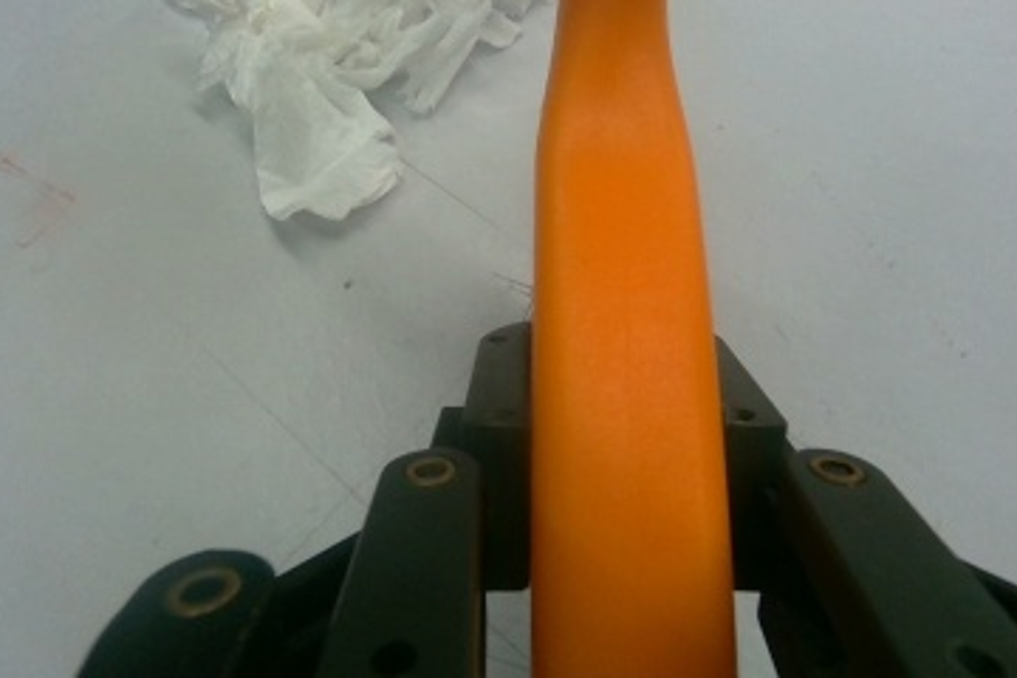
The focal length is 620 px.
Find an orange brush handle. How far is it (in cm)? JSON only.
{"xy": [631, 515], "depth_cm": 6.9}
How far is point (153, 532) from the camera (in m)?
0.170
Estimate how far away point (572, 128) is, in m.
0.088
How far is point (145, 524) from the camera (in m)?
0.171
